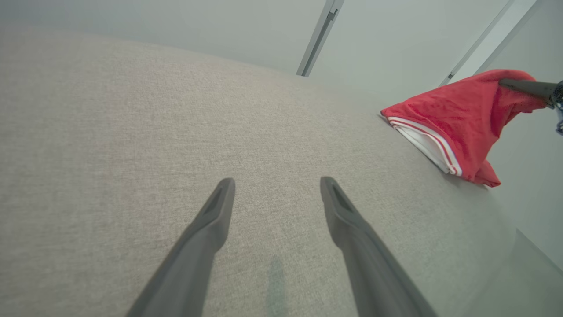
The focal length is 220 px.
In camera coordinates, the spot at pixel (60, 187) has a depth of twelve centimetres.
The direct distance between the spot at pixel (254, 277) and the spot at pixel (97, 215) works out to nine centimetres.
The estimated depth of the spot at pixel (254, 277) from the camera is thirteen centimetres.
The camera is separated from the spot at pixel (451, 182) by thirty-six centimetres.
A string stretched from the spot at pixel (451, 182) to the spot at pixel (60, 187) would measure forty-nine centimetres.
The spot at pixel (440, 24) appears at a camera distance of eighty-six centimetres.
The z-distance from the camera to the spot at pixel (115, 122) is sixteen centimetres.
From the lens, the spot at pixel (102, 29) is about forty-eight centimetres away.
